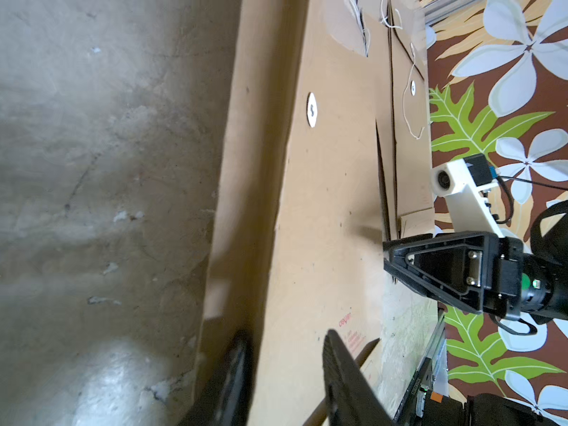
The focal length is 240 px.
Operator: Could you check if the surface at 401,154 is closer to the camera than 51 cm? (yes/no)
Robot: Yes.
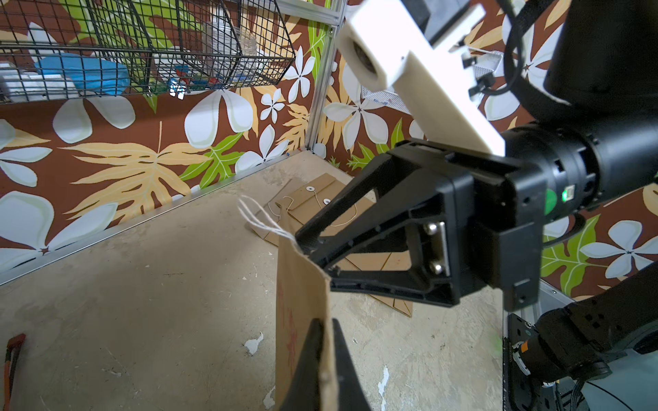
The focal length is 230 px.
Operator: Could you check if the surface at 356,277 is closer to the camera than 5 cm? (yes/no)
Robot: No.
